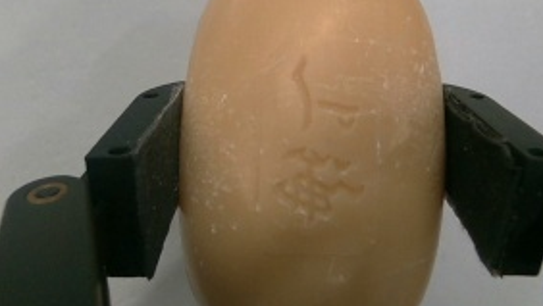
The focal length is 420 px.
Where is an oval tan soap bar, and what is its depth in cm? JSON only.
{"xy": [312, 127], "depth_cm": 8.1}
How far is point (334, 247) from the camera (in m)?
0.081
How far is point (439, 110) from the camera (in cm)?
9.6
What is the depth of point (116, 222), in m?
0.075
